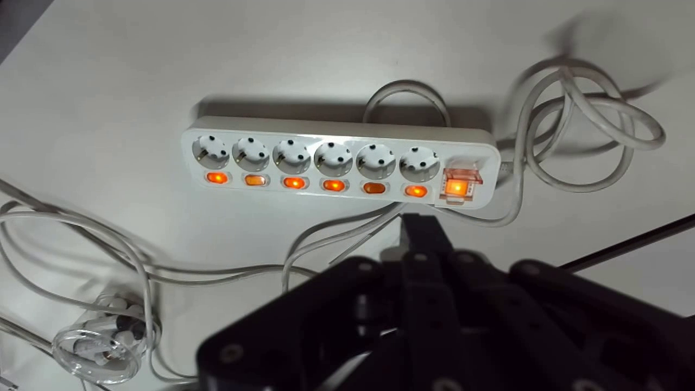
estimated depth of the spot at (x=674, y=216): 17.9 inches
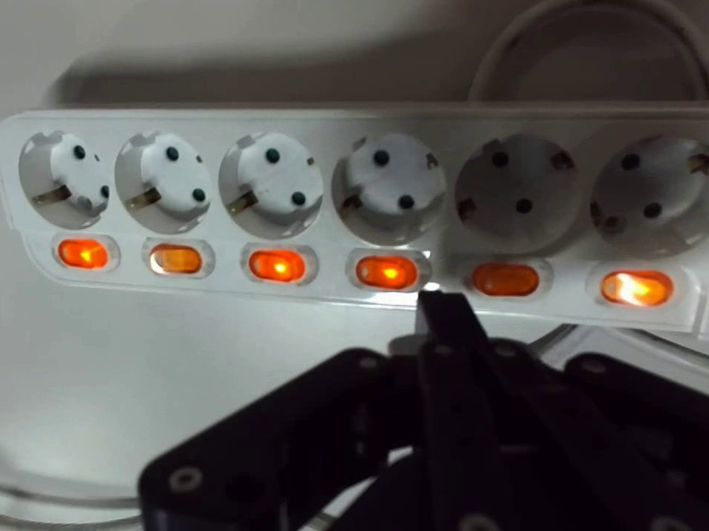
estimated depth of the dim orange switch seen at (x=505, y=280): 7.5 inches
